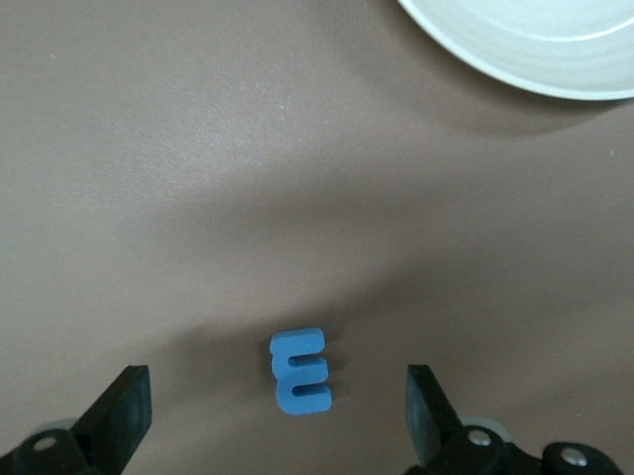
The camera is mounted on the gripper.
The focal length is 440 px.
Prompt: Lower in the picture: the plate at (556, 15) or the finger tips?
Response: In the picture, the finger tips appear lower than the plate at (556, 15).

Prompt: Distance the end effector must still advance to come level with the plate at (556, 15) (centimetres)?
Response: Something like 5 cm.

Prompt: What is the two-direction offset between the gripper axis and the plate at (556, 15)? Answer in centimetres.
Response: Shift 12 cm to the right and 15 cm up.

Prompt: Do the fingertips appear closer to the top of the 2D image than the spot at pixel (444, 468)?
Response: Yes.

